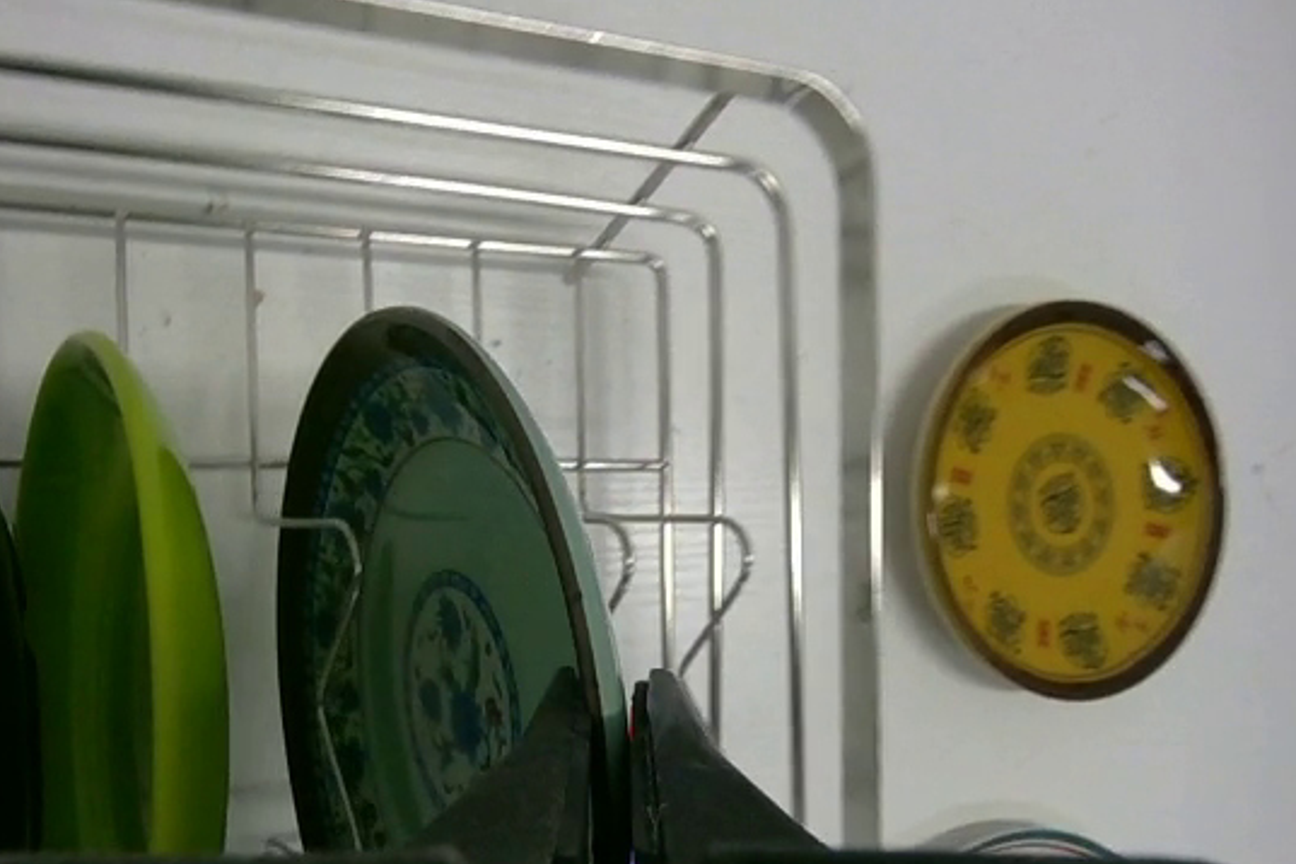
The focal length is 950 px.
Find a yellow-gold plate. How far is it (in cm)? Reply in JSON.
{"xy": [1070, 491], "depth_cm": 36.7}
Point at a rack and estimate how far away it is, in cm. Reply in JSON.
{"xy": [549, 201], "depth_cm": 25.7}
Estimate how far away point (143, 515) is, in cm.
14.0
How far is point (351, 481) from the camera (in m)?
0.207
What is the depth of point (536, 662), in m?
0.158
